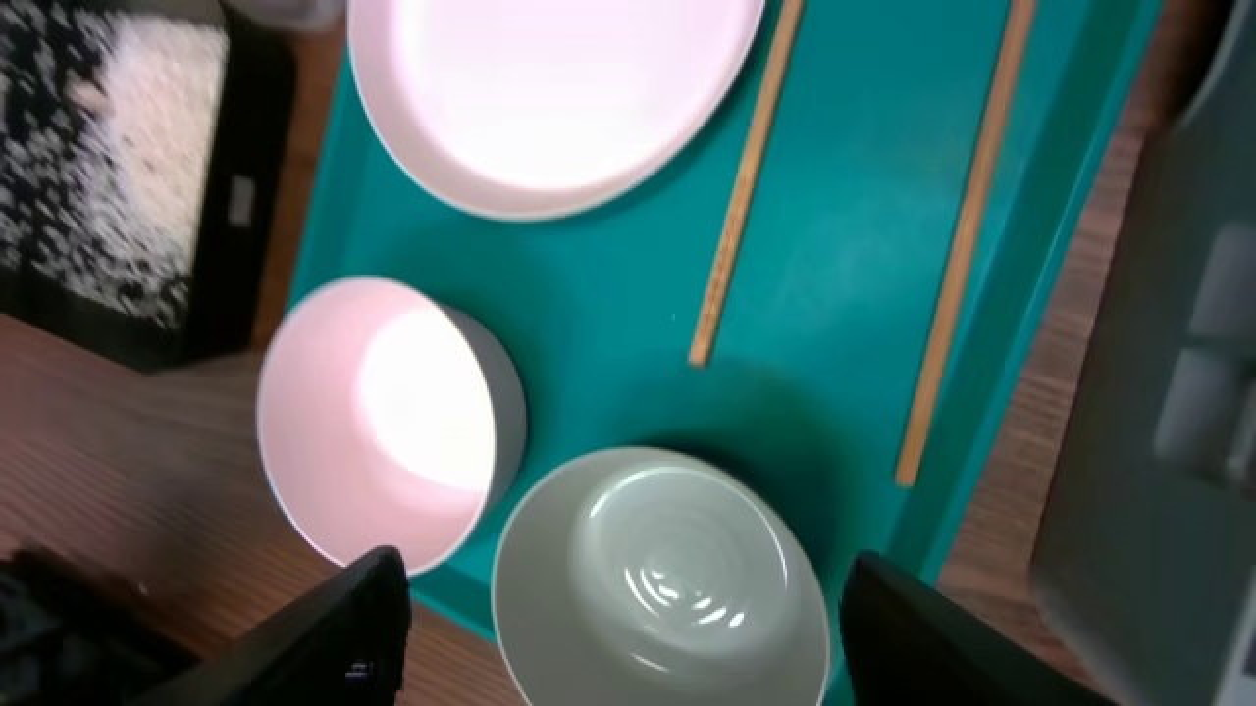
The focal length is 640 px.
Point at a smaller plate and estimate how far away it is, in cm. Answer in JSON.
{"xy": [538, 99], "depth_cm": 27.0}
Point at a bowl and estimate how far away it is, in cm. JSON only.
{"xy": [389, 391], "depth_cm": 30.3}
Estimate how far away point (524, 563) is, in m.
0.24
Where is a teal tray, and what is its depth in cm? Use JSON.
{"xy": [581, 285], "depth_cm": 26.9}
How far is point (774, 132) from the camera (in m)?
0.24
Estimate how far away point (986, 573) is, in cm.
22.2
